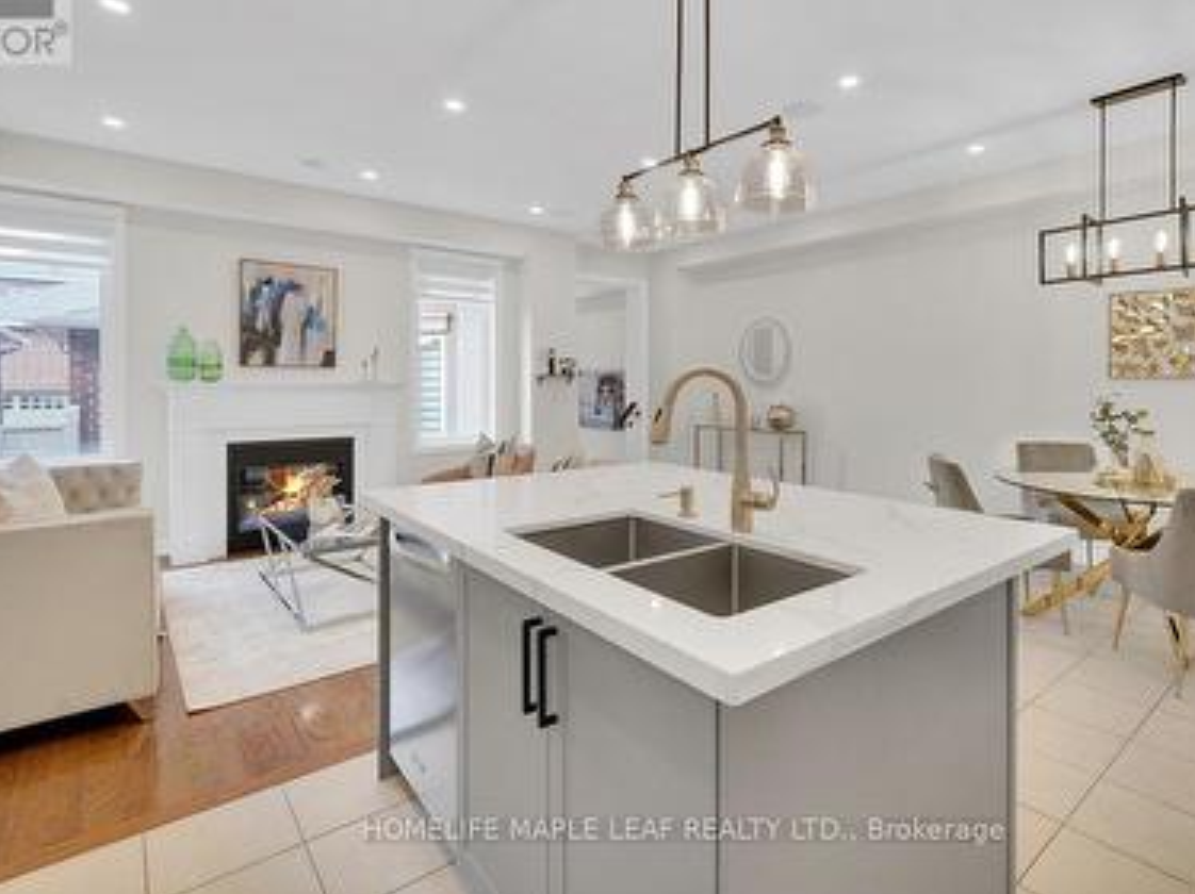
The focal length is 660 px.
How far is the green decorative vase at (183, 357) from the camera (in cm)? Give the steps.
Edge pixels: (181, 326), (180, 381)
Real size: about 37.9 cm
Size in the image = sqrt((181 - 180)^2 + (381 - 326)^2) = 55 px
Depth = focal length * real size / size in the image = 660 * 37.9 / 55 = 454.8 cm
